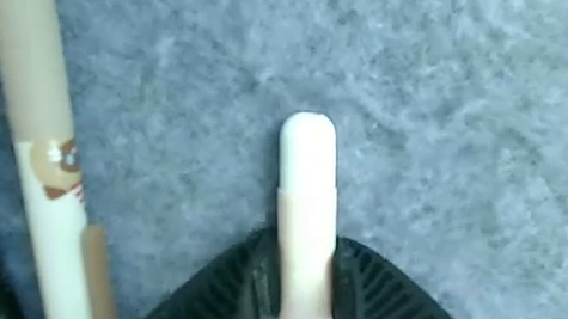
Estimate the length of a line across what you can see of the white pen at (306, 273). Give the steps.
True size ≈ 1.1 cm
Edges: (281, 273), (330, 273)
Size in pixels = 330 - 281 = 49 px
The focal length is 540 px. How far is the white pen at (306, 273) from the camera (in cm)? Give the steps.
Depth = focal length × true size / size in pixels = 540 × 1.1 / 49 = 12.1 cm
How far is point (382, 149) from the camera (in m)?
0.127
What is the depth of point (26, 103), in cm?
10.1
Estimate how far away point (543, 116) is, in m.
0.127
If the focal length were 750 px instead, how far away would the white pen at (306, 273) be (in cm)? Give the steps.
Depth = focal length × true size / size in pixels = 750 × 1.1 / 49 = 16.8 cm
